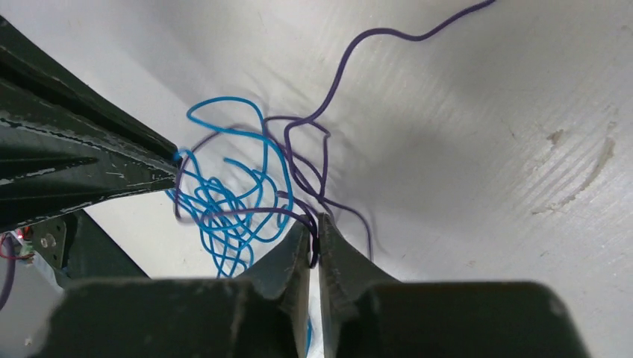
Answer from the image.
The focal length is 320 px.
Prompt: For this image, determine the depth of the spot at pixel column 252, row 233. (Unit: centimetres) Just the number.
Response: 19.4

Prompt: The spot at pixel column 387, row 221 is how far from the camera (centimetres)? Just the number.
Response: 15.4

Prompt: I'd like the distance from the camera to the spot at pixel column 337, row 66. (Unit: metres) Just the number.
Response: 0.147

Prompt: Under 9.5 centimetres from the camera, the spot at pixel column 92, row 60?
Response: No

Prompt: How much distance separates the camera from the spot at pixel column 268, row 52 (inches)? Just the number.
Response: 6.4

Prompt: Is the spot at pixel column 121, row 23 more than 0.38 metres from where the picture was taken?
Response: No

